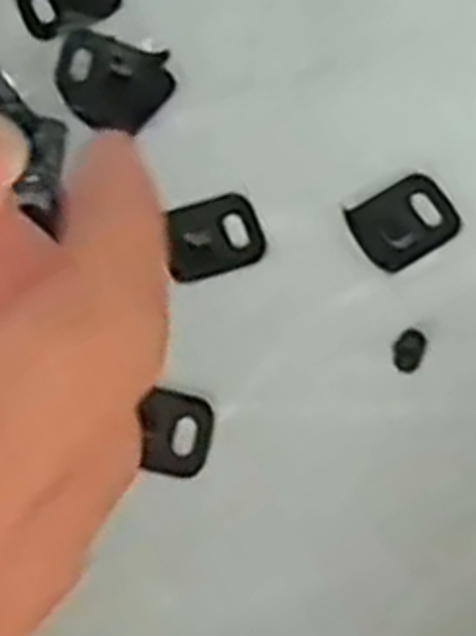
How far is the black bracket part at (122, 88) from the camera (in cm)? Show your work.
Opposite edges: (54, 81), (175, 81)
True size ≈ 4.7 cm
Size in the image = 175 - 54 = 121 px
Focal length ≈ 1220 px
Distance from the camera = focal length * true size / size in the image = 1220 * 4.7 / 121 = 47.4 cm
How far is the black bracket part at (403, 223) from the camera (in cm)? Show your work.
Opposite edges: (359, 248), (448, 198)
True size ≈ 3.8 cm
Size in the image = sqrt((448 - 359)^2 + (248 - 198)^2) = 102 px
Distance from the camera = focal length * true size / size in the image = 1220 * 3.8 / 102 = 45.5 cm
